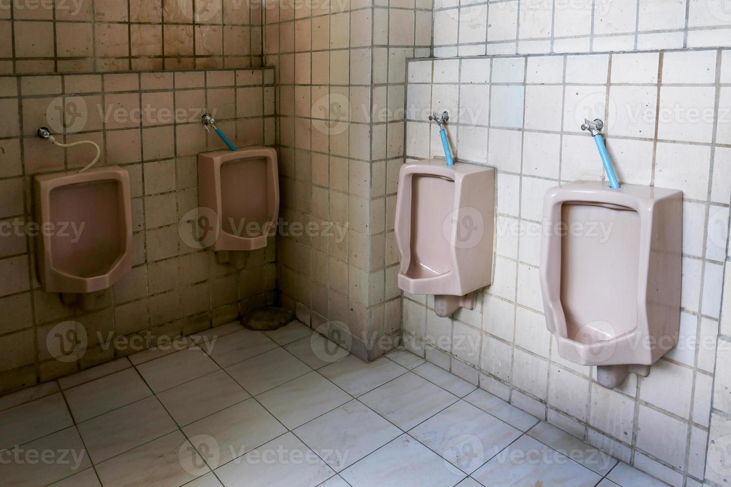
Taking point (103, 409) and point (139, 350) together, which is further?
point (139, 350)

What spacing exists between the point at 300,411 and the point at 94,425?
2.54ft

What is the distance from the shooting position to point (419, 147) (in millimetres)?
2516

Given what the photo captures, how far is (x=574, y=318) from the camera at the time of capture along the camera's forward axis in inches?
77.5

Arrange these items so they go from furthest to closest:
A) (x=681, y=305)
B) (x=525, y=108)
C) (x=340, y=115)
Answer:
1. (x=340, y=115)
2. (x=525, y=108)
3. (x=681, y=305)

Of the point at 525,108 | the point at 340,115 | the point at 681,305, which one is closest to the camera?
the point at 681,305

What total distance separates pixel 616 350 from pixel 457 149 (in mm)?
1014

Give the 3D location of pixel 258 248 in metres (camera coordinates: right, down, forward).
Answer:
(-0.53, 0.02, 2.84)

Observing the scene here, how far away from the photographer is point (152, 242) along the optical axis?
2678 millimetres

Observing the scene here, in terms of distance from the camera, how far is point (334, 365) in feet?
8.58

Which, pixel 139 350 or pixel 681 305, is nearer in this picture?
pixel 681 305

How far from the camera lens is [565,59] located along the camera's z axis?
1.94m

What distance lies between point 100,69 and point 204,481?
1.77 m

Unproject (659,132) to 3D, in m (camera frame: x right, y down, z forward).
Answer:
(0.89, -0.34, 1.75)

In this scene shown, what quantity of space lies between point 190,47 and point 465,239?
1.63 metres

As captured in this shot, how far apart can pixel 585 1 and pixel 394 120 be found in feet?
2.86

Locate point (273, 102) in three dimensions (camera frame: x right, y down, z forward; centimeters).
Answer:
(-47, -73, 296)

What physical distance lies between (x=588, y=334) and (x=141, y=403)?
173cm

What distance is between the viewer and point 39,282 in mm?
2357

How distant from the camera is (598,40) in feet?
6.44

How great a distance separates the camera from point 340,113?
2564mm

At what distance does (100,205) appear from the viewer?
2.43 m

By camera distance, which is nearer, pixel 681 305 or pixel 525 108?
pixel 681 305
